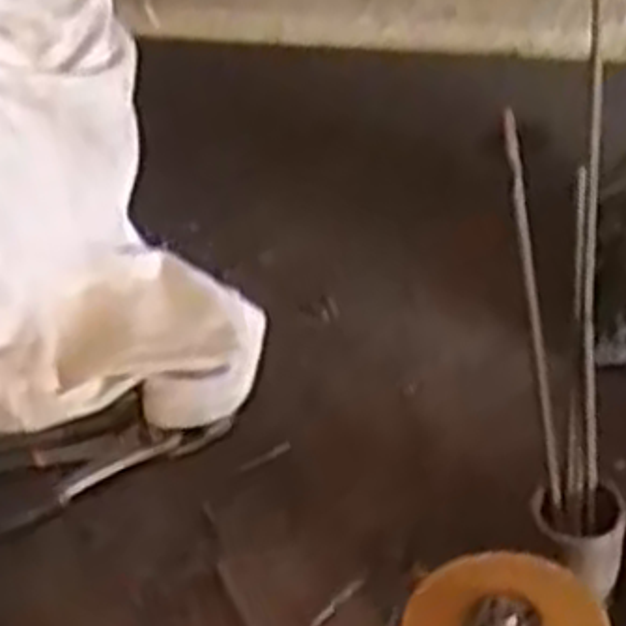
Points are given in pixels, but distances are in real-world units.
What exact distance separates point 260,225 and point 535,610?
35.8 centimetres

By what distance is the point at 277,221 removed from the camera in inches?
31.06

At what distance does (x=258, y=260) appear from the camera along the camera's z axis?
0.770 meters

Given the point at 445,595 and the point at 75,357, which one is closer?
the point at 445,595

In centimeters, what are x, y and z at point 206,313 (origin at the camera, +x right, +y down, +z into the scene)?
(-5.7, 0.0, 70.2)

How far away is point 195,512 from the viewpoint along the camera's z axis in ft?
2.132

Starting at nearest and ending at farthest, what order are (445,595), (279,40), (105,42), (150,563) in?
1. (445,595)
2. (150,563)
3. (105,42)
4. (279,40)

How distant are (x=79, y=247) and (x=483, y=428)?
0.802ft

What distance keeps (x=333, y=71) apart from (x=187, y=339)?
0.301 m

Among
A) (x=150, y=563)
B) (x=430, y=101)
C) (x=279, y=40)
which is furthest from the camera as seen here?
(x=279, y=40)

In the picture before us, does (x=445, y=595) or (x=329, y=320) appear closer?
(x=445, y=595)

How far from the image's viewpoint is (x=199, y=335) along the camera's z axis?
698mm

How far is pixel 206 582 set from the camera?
63.9cm

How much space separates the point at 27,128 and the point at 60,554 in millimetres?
213

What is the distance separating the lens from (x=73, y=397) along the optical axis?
0.661m

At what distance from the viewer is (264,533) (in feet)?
2.108

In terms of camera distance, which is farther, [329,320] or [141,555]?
[329,320]

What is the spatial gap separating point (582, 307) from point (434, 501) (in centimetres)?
14.3

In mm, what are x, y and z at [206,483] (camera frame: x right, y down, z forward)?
(-54, 87, 666)

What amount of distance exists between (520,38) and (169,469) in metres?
0.492

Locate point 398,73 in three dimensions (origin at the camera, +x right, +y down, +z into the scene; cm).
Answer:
(6.0, -16.6, 92.3)

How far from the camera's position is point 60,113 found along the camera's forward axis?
0.679 meters

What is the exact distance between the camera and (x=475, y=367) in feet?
2.400
